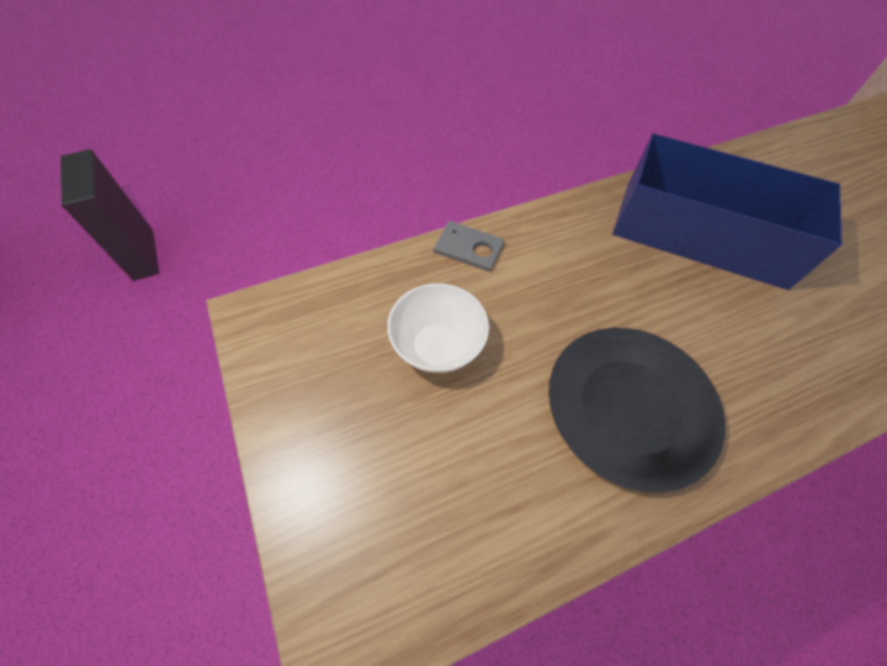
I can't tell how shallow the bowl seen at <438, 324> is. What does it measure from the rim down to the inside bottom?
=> About 57 mm
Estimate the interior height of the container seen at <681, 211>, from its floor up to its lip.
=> About 113 mm
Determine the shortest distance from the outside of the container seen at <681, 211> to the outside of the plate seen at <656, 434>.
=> About 190 mm
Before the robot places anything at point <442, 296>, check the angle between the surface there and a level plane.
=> About 64°
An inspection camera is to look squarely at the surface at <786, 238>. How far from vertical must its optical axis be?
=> About 90°
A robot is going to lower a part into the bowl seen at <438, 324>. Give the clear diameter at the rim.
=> About 137 mm
